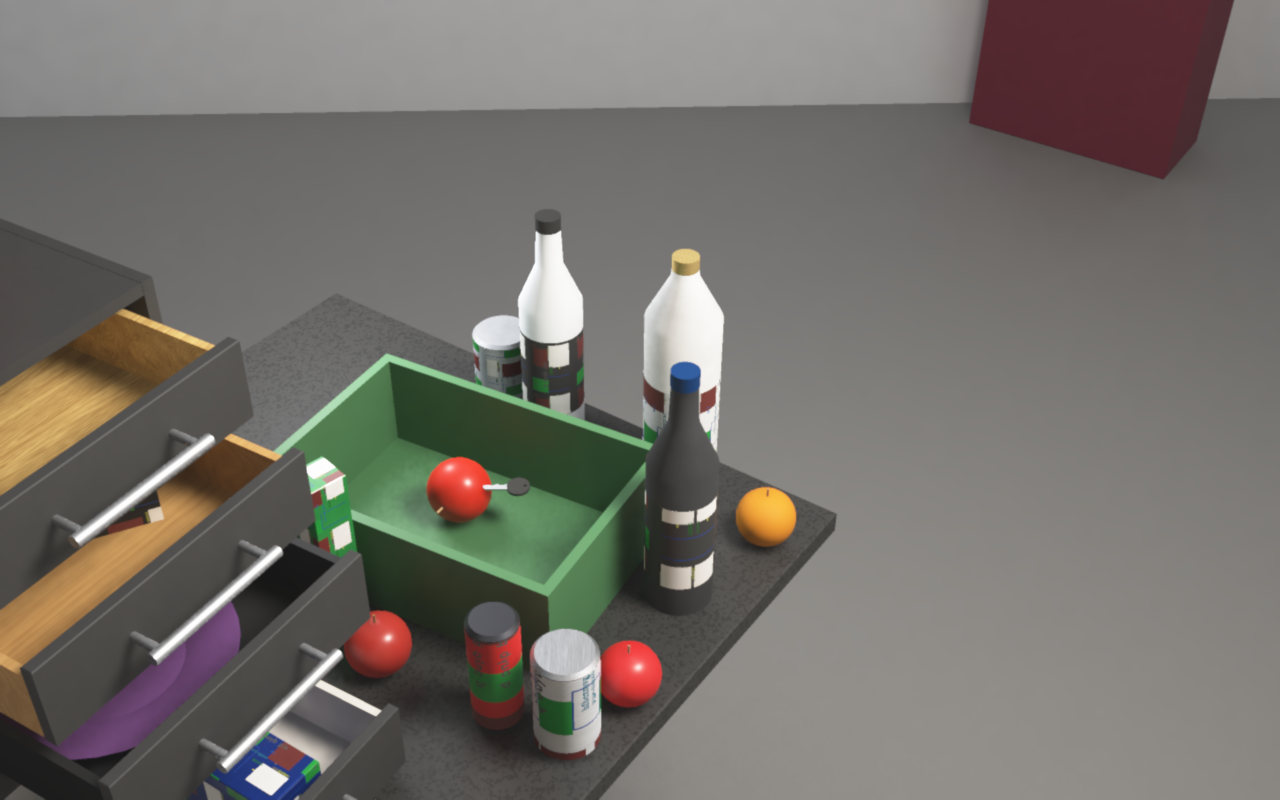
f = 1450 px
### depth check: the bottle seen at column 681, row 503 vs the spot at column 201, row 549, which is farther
The bottle seen at column 681, row 503.

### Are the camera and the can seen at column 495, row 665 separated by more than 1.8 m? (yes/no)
No.

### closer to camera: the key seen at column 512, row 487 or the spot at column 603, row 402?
The key seen at column 512, row 487.

